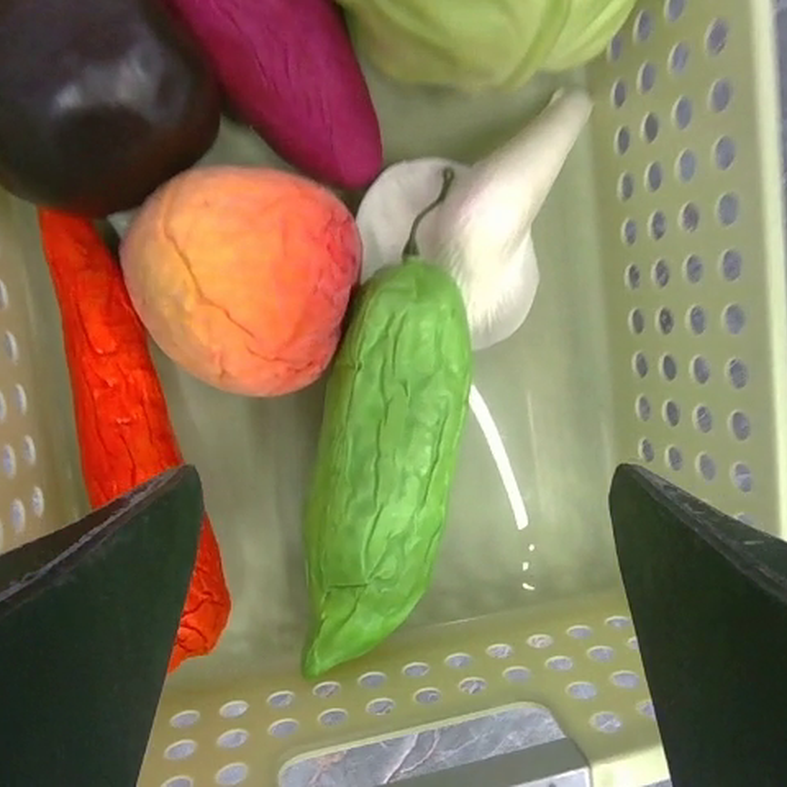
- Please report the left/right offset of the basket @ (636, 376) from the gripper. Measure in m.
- right by 0.08 metres
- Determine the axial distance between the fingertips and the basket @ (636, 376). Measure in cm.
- 8 centimetres
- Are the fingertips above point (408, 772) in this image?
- yes
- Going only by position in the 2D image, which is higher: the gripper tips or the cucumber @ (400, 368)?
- the cucumber @ (400, 368)
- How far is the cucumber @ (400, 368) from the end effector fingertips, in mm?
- 52 millimetres
